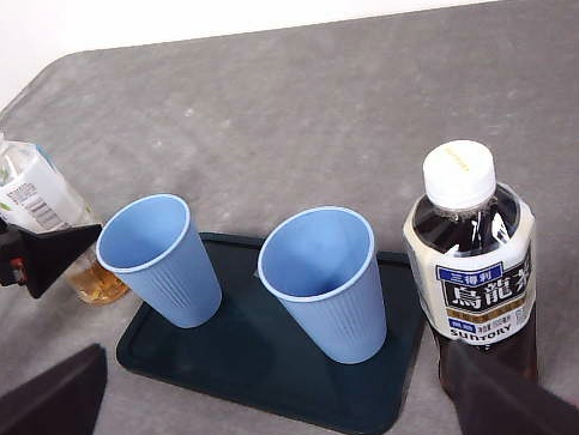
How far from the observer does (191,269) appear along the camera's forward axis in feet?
1.45

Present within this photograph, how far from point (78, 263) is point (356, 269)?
26.1 cm

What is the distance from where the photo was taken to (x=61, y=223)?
47.1cm

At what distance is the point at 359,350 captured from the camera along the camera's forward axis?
402 millimetres

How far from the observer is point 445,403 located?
1.252 ft

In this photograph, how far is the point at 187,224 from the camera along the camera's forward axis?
43.1 cm

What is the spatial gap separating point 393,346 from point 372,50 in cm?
43.6

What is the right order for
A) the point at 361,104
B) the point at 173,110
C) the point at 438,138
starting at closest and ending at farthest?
the point at 438,138 → the point at 361,104 → the point at 173,110

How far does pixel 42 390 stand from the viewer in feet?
0.31

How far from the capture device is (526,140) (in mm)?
525

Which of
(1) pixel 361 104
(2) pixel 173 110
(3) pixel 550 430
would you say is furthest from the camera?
(2) pixel 173 110

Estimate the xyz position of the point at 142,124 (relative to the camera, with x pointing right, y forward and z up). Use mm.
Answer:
(-210, 769, 133)

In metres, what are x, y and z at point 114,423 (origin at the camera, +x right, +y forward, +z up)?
(-0.147, 0.448, -0.173)

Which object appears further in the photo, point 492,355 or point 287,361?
point 287,361

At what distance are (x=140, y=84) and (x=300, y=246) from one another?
1.818ft

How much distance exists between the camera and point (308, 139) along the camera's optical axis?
630 millimetres

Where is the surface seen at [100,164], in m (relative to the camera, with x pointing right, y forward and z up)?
(-0.257, 0.730, 0.072)

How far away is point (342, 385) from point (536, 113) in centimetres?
33.6

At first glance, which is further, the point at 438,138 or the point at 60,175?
the point at 438,138

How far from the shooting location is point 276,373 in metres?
0.43

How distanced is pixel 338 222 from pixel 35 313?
36.6 centimetres

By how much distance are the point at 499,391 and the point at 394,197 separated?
1.440ft

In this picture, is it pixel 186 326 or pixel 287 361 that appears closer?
pixel 287 361
